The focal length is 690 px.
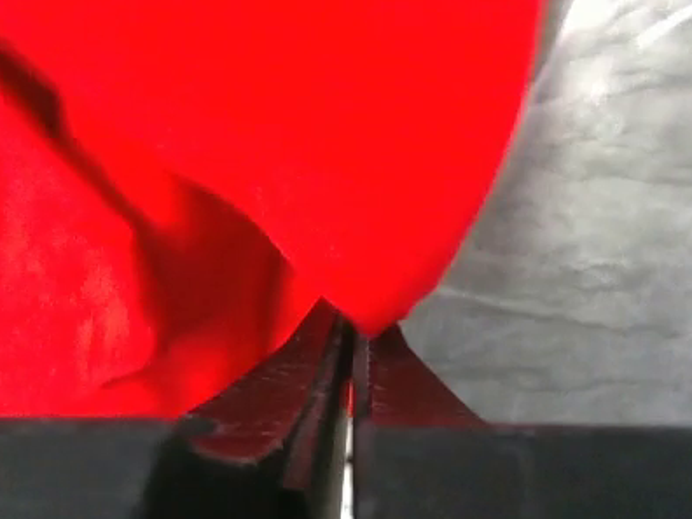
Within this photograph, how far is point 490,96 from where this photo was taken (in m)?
0.127

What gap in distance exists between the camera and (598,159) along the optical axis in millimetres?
126

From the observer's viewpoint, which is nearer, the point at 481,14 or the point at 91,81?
the point at 481,14

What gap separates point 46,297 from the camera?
0.556 ft

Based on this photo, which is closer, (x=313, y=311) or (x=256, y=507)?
(x=256, y=507)

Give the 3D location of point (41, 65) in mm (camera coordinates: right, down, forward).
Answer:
(-68, -43, 153)

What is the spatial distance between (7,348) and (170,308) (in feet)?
0.160

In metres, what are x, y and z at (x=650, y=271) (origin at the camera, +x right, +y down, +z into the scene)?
(0.059, 0.002, 0.129)

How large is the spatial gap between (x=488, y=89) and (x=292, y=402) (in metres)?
0.072

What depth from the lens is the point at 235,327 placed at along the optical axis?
16.3cm

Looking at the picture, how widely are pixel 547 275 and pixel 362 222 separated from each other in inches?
1.52

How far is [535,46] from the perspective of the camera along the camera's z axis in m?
0.123

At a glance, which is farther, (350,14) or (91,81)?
(91,81)

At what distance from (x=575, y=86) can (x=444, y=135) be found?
0.026 m

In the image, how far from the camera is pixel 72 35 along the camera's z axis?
14.9 cm

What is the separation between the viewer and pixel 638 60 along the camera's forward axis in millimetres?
118

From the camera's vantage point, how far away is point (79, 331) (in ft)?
0.553

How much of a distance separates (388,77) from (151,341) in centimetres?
8.1

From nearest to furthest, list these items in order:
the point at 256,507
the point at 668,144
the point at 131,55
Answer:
the point at 256,507
the point at 668,144
the point at 131,55

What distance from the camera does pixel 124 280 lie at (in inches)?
6.25

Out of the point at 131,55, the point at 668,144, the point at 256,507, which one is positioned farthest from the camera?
the point at 131,55

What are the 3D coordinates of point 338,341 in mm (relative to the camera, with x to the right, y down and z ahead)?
(-1, 13, 110)

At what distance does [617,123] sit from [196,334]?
0.104 metres
